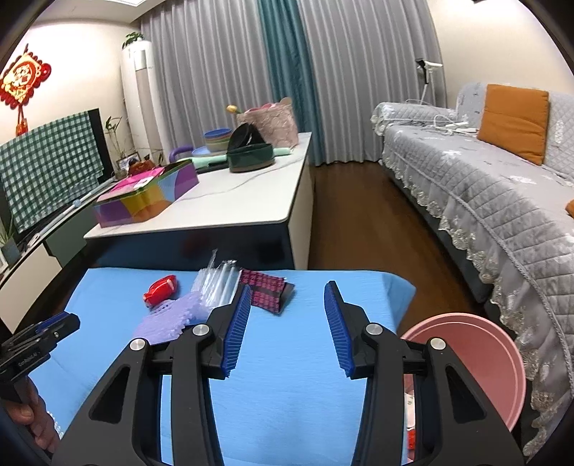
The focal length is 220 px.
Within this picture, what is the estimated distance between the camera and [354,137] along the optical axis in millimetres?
1870

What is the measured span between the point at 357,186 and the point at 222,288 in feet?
4.495

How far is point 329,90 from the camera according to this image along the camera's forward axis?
166.2 centimetres

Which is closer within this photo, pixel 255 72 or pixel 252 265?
pixel 252 265

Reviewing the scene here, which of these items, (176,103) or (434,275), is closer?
(434,275)

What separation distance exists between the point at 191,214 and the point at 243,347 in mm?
260

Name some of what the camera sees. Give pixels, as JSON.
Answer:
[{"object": "bin", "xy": [477, 362]}]

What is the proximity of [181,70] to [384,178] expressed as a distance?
2.233 m

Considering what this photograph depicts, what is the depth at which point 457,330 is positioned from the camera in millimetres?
250

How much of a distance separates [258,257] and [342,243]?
25.49 inches

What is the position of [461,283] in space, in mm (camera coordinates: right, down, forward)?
(628, 172, 595)

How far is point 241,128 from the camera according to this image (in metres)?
0.694

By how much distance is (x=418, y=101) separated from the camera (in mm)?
1506

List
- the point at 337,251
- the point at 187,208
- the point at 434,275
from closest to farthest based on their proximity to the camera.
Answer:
the point at 187,208 < the point at 434,275 < the point at 337,251

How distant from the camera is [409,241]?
0.867 metres

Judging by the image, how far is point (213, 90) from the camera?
1741 mm

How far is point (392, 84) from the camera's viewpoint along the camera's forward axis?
1.522 metres

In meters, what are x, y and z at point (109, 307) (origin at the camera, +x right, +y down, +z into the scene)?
(-0.362, 0.148, 0.325)
